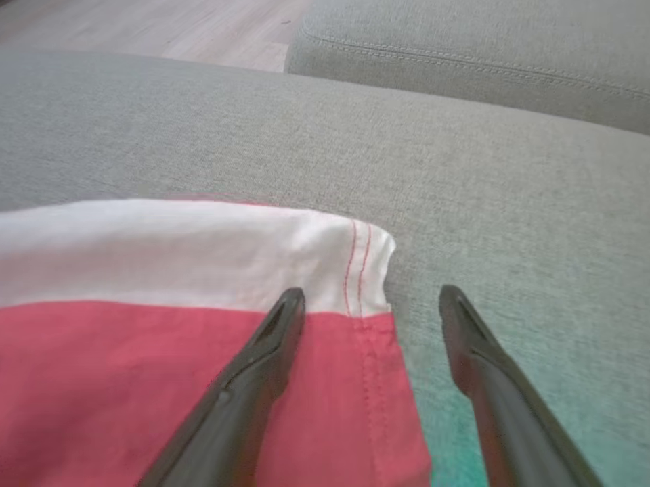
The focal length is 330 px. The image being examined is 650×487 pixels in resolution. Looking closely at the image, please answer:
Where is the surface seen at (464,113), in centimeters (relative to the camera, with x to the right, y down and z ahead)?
(9.2, -8.6, 21.7)

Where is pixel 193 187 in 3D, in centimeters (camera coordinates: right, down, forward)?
(-6.8, -2.9, 18.7)

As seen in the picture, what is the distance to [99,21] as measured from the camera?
4.793ft

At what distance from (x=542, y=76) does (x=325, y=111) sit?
237 mm

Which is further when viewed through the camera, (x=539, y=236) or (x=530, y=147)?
(x=530, y=147)

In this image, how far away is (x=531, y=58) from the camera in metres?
0.315

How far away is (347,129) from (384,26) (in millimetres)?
239

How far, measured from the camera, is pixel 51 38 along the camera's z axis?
4.636ft

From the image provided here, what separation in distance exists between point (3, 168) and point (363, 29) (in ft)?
1.135

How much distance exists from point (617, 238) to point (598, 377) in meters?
0.073

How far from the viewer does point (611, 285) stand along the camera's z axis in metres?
0.123

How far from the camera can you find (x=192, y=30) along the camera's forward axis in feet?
4.300

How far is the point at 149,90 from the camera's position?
0.884 ft

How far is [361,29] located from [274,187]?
299 mm

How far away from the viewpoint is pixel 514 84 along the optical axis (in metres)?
0.321

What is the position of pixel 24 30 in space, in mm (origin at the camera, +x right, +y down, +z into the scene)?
(-1241, -884, 1520)

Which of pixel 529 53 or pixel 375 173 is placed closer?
pixel 375 173

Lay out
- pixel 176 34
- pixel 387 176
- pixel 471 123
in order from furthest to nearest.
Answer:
pixel 176 34
pixel 471 123
pixel 387 176

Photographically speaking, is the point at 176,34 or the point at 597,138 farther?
the point at 176,34

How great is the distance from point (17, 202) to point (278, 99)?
16.3 centimetres

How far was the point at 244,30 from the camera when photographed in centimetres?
126.0

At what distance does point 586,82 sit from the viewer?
0.966 feet

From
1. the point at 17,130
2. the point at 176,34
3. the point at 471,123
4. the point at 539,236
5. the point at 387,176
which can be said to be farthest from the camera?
the point at 176,34
